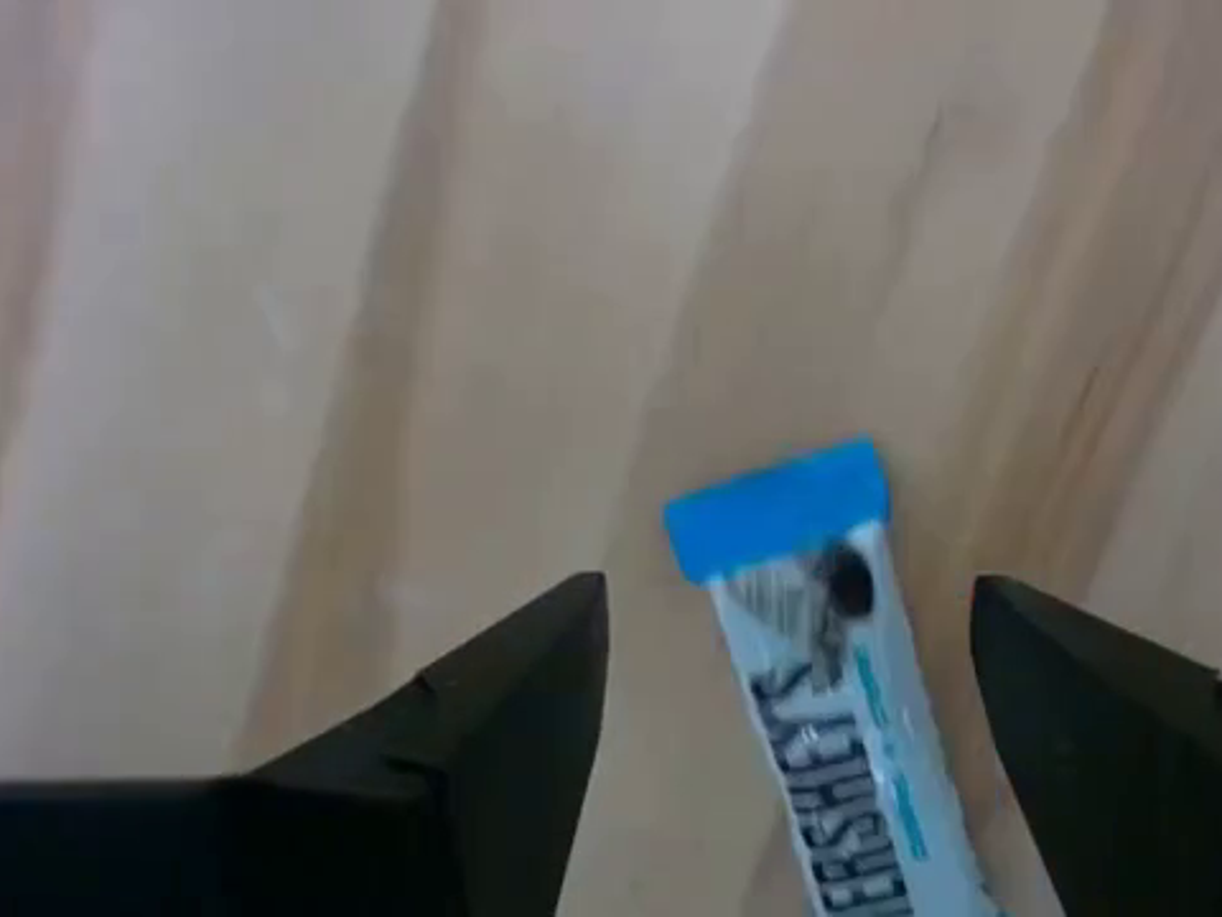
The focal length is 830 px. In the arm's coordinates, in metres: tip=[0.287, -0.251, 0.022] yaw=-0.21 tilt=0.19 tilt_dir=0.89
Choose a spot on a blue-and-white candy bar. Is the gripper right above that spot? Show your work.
Blue-and-white candy bar: pixel (818, 676)
Spot straight below the gripper: (777, 577)
Error right in the picture ≈ 0.006 m
Error up in the picture ≈ -0.015 m
Picture right, in the arm's axes = (cos(yaw), sin(yaw)) = (cos(-0.21), sin(-0.21)) = (0.978, -0.208)
Picture up, in the arm's axes = (-sin(yaw), cos(yaw)) = (0.208, 0.978)
Move = error right · picture right + error up · picture up = 0.006 · (0.978, -0.208) + (-0.015) · (0.208, 0.978) = (0.003, -0.016) m
Target = tip + move = (0.287, -0.251) + (0.003, -0.016) = (0.290, -0.267) m
Length of the move = √(0.003² + (-0.016)²) = 0.016 m
Lined up (within 0.02 m)? 0.016 < 0.02, so yes
